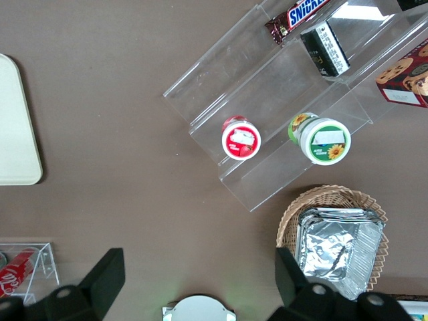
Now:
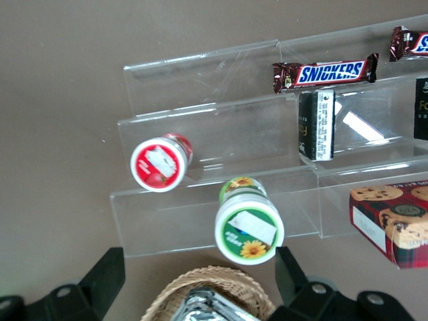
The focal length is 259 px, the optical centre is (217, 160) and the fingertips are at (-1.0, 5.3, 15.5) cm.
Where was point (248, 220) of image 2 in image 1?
[323, 135]
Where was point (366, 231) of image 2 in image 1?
[401, 99]
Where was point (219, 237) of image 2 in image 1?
[311, 156]
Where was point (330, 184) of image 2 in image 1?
[356, 83]
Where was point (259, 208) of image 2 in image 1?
[325, 125]
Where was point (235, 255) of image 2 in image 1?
[327, 161]
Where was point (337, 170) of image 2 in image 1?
[358, 72]
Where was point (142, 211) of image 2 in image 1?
[242, 178]
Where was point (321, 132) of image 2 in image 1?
[332, 53]
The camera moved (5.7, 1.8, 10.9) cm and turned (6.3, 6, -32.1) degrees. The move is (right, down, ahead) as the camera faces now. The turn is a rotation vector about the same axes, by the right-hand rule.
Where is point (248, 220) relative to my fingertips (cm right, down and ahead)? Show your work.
Match in image 1: (323, 135)
Lens distortion: small
Corrected for the turn = (323, 135) rotated by (-6.3, -6, 32.1) degrees = (284, 214)
Shift in x = 284 − 248 = 36 px
Pixels from centre = 284 − 217 = 67 px
Depth = (focal length × move right − pixels from centre × move ahead) ÷ shift = (259 × 5.7 − 67 × 10.9) ÷ 36 = (1476.3 − 730.3) ÷ 36 = 746 ÷ 36 = 20.7 cm
Right of the camera = (x − centre x) × depth ÷ focal length = (248 − 217) × 20.7 ÷ 259 = 2.5 cm
Down from the camera = (y − centre y) × depth ÷ focal length = (220 − 160) × 20.7 ÷ 259 = 4.8 cm
Offset = (right, down, depth) − fingertips = (2.5, 4.8, 20.7) − (-1.0, 5.3, 15.5) = (3.5, -0.5, 5.2) cm
Is that point where the fingertips would close? no
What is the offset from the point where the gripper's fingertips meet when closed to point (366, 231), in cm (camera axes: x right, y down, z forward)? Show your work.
Match in image 1: (401, 99)
Lens distortion: small
Corrected for the turn = (401, 99) rotated by (-6.3, -6, 32.1) degrees = (361, 222)
Shift in y = 222 − 231 = -9 px, too small to triangulate
Depth by eye ≈ 24.3 cm
Right of the camera ≈ 14.2 cm
Down from the camera ≈ 6.7 cm
Offset = (right, down, depth) − fingertips = (14.2, 6.7, 24.3) − (-1.0, 5.3, 15.5) = (15.2, 1.4, 8.8) cm
Is that point where the fingertips would close? no
